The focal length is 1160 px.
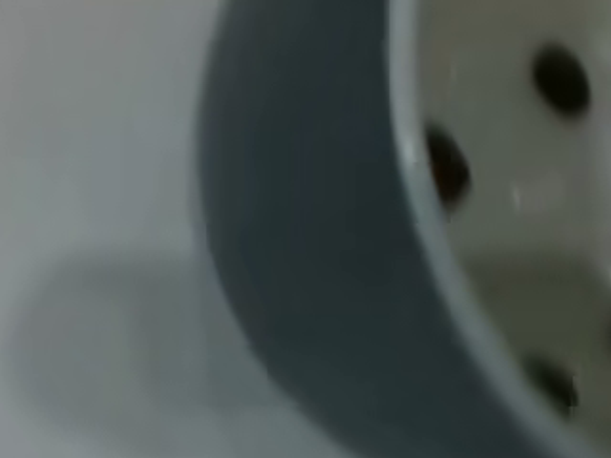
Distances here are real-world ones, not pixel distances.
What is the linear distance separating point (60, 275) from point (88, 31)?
0.115 feet

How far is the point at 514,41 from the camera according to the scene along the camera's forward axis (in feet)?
0.601

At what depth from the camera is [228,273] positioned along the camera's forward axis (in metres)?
0.171

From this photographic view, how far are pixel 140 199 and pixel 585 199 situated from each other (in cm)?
7.0

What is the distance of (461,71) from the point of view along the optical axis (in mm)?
181

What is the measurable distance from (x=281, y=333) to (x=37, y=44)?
5.3 centimetres

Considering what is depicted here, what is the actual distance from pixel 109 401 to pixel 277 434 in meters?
0.026

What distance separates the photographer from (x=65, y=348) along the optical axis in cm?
16.8

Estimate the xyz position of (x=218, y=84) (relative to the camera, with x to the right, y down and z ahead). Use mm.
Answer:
(-13, -21, 171)

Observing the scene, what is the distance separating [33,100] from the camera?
0.550ft

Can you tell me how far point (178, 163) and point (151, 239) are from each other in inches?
0.47

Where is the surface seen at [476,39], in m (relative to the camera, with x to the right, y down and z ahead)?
(0.026, -0.029, 0.182)

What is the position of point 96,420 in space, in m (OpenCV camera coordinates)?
(-0.031, 0.028, 0.168)

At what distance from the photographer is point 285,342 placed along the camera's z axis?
166mm

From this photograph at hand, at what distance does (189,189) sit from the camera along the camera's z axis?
172 millimetres

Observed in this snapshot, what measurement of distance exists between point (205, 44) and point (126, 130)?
0.67 inches

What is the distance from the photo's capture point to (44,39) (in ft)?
0.551

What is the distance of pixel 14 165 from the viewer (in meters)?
0.167
